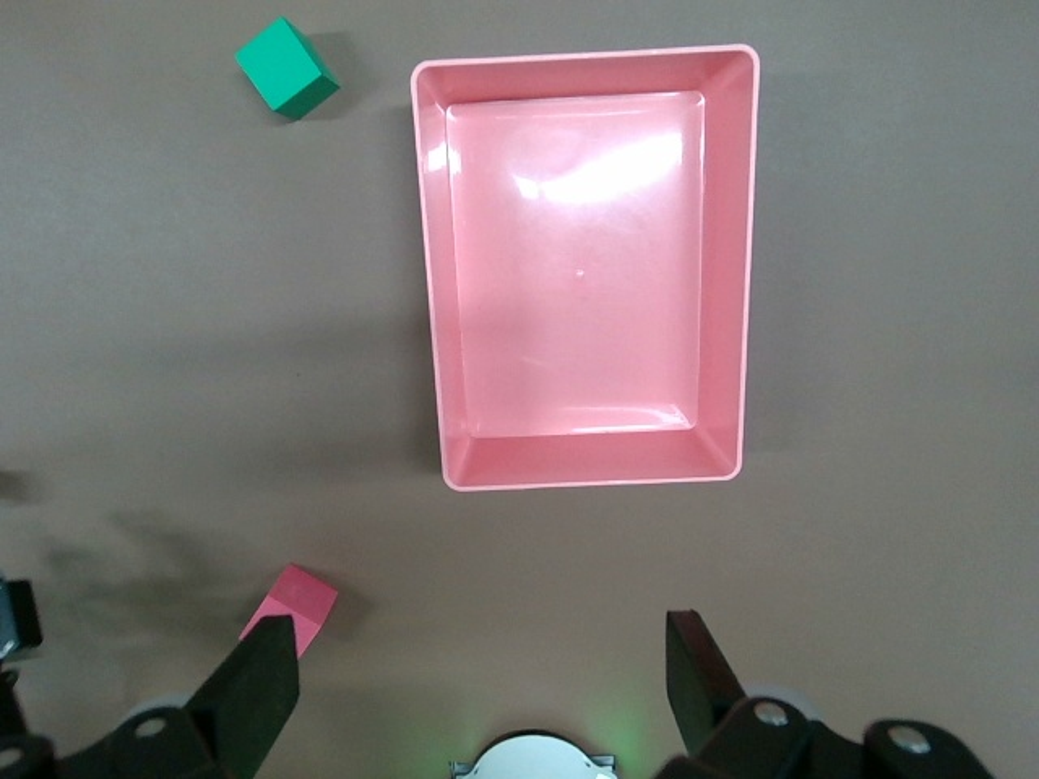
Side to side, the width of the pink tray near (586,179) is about 24.4 centimetres.
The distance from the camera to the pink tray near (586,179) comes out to 53.9 centimetres.
